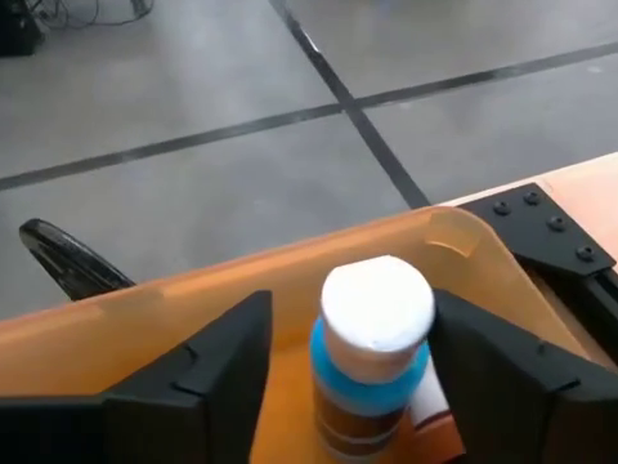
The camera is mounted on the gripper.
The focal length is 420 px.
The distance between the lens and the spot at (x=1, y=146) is 167 cm.
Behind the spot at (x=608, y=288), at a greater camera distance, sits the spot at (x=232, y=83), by 176 cm.
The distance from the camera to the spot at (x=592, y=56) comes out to 210 cm.
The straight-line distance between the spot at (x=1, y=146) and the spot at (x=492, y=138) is 197 cm.
